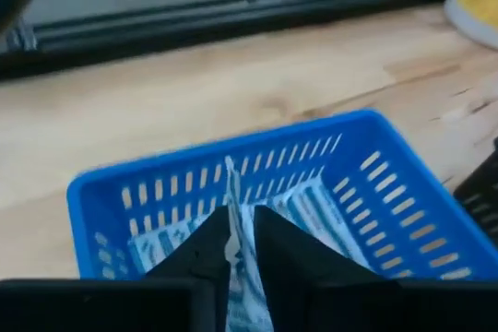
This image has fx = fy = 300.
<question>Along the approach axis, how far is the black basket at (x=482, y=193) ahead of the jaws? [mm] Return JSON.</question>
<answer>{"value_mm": 68}</answer>
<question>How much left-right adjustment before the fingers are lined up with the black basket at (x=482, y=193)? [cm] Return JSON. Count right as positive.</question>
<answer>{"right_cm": 15.2}</answer>
